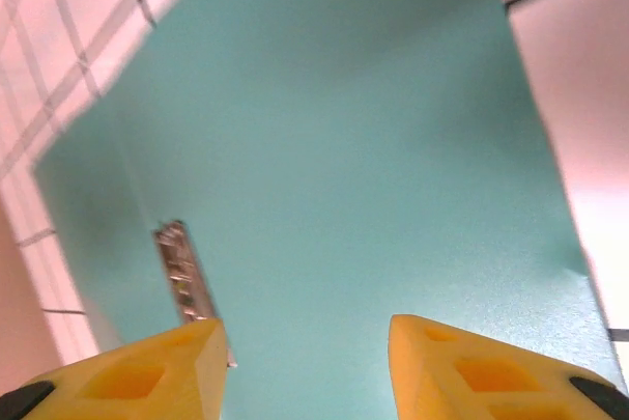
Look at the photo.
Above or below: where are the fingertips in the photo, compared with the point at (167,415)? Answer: Above.
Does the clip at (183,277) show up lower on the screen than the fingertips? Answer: No.
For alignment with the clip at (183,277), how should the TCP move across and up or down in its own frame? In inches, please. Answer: 3.1 inches left / 4.2 inches down.
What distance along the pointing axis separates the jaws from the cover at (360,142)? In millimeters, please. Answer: 82 millimeters.
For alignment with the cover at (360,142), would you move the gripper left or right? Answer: Right.
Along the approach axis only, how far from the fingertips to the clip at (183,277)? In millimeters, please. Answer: 154 millimeters.
